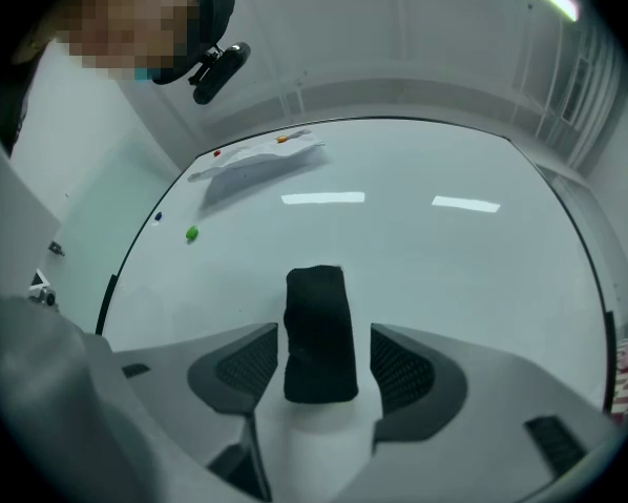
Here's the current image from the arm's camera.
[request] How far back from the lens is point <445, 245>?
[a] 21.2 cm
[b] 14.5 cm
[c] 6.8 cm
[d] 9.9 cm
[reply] [b]
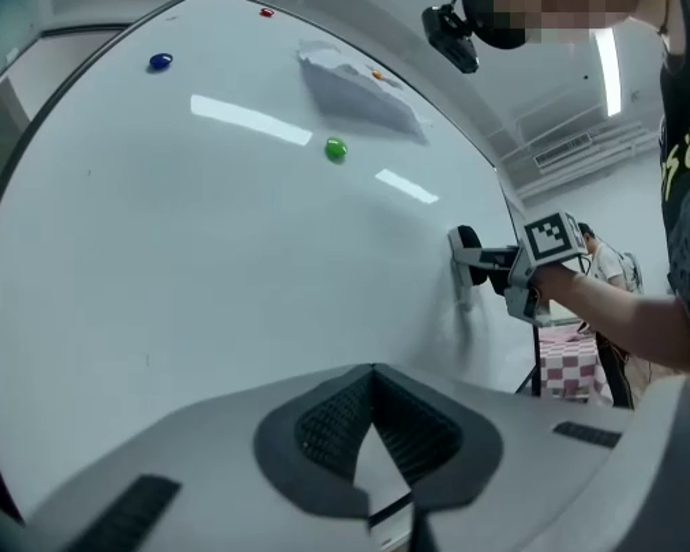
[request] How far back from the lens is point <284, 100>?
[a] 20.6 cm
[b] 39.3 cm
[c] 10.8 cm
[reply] [a]
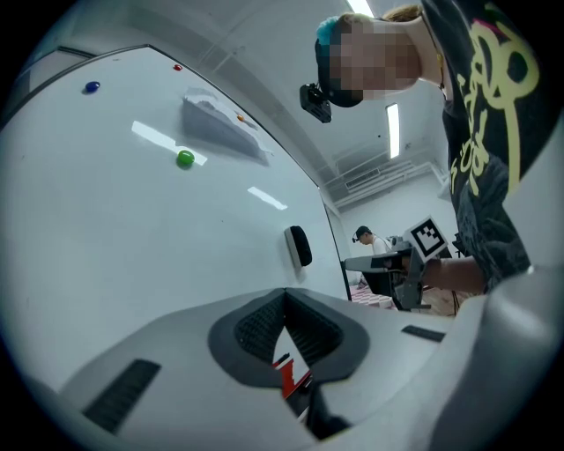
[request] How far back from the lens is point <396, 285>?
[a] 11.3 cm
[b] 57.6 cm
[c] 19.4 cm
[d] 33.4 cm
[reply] [c]
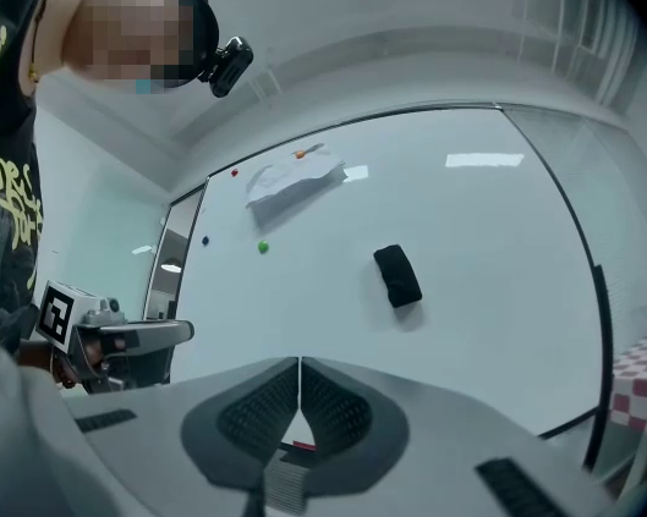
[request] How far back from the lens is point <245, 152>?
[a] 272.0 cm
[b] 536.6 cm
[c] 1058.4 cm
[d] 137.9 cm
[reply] [d]
